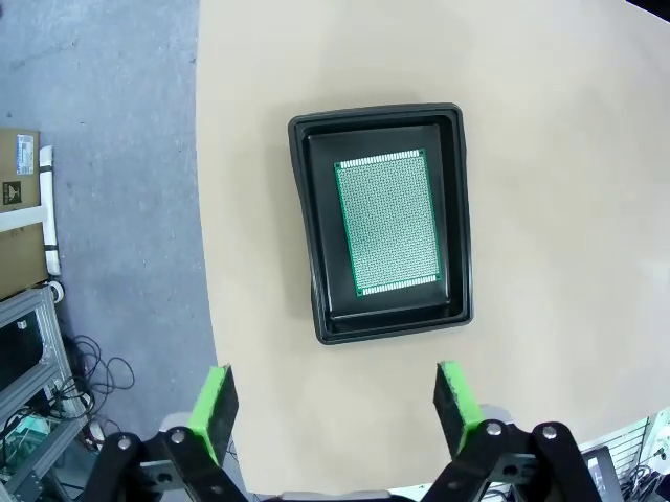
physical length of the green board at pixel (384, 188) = 11.9 cm
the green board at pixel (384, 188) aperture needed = 7.9 cm
